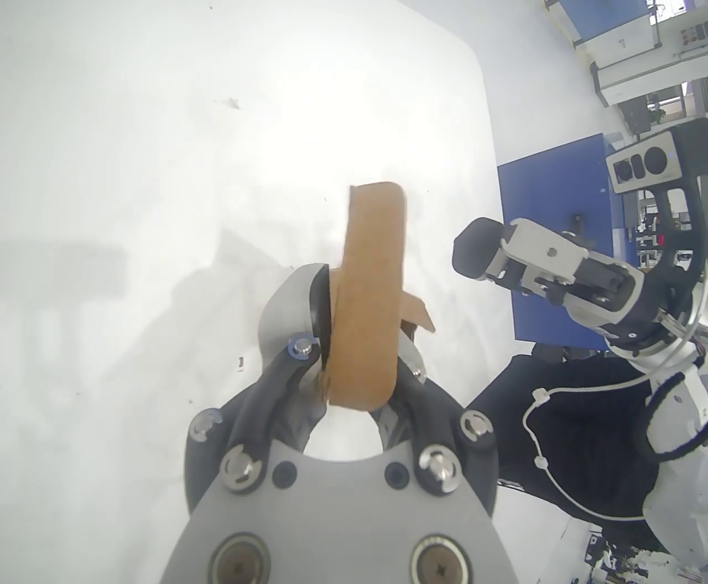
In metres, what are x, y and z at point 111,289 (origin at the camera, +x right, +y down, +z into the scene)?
(-0.151, -0.002, 0.165)

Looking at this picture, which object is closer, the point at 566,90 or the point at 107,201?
the point at 107,201

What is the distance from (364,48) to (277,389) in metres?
0.379

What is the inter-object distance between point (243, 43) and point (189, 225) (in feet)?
0.547

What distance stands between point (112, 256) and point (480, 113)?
0.569m

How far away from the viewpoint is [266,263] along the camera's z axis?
0.743ft

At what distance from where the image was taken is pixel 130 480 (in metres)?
0.166

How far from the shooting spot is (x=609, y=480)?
46.9 centimetres

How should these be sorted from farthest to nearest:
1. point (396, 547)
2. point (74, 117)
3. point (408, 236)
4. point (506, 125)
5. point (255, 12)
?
point (506, 125) → point (408, 236) → point (255, 12) → point (74, 117) → point (396, 547)

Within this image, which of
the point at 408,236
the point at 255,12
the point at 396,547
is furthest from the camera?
the point at 408,236

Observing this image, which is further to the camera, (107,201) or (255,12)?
(255,12)

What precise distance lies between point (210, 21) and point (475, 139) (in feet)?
1.352

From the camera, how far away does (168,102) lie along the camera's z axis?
7.19 inches

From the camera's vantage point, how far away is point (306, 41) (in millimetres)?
248

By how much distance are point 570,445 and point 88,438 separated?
33.61 inches

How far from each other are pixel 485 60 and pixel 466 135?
2.292m

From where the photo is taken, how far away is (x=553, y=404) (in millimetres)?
665

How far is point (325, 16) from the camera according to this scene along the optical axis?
0.855ft

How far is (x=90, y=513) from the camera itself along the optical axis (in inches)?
5.97

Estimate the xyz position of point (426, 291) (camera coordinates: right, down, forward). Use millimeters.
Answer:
(111, 0, 356)

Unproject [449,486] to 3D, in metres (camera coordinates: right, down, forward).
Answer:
(0.022, 0.041, 0.053)

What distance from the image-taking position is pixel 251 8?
0.706 ft

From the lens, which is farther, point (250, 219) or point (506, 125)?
point (506, 125)
